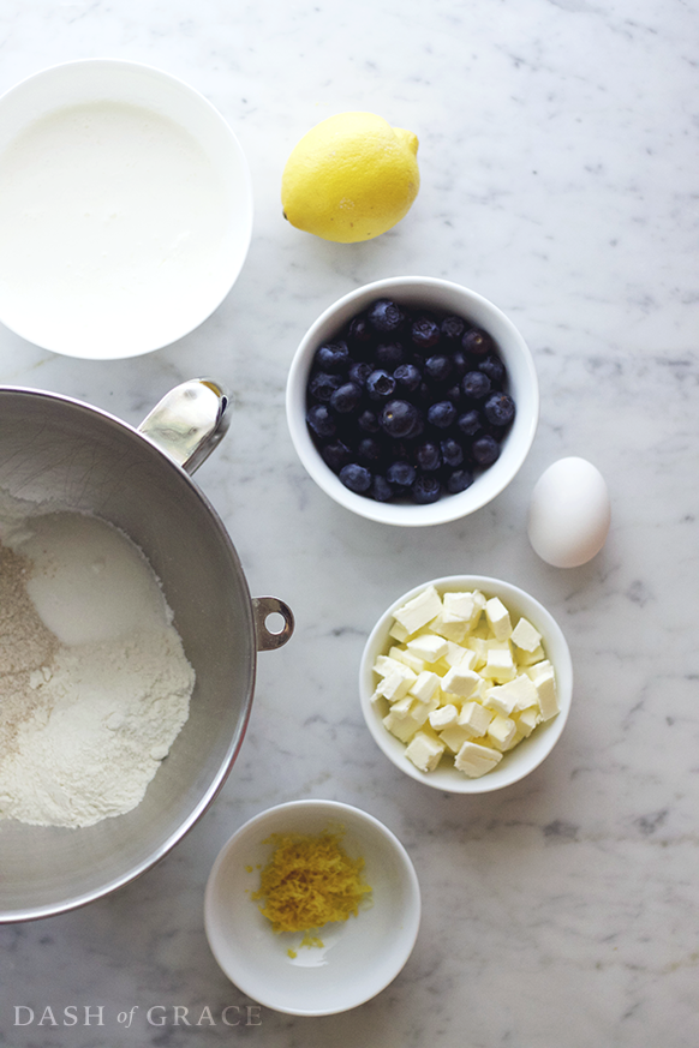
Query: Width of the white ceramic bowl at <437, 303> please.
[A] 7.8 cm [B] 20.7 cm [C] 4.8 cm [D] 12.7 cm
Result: D
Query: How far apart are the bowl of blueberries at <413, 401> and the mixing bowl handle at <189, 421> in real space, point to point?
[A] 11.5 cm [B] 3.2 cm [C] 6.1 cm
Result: A
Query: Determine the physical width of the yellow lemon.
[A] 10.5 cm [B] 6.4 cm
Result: B
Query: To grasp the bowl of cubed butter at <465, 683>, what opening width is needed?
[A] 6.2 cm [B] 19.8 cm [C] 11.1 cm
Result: C
